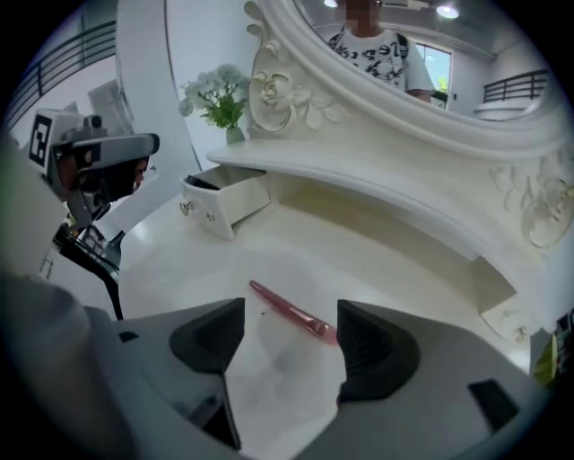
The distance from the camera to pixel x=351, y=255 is 6.4 in.
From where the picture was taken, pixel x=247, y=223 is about 8.5 in away.
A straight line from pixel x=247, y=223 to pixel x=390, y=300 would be 8.8 in long.
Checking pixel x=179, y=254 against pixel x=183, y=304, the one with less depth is pixel x=183, y=304.
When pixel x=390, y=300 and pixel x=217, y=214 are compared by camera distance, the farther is pixel x=217, y=214.
